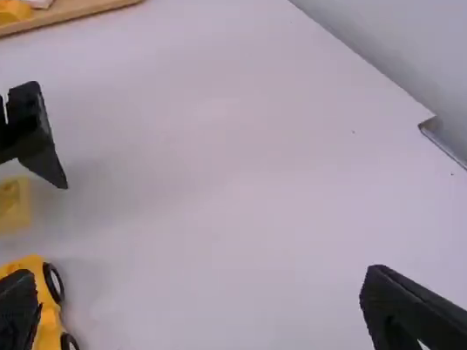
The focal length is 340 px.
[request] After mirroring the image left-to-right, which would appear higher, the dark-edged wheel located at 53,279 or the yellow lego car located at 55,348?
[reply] The dark-edged wheel.
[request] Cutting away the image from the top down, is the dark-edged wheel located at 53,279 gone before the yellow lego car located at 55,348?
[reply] Yes.
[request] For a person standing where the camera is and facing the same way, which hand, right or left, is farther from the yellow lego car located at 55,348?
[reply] Right.
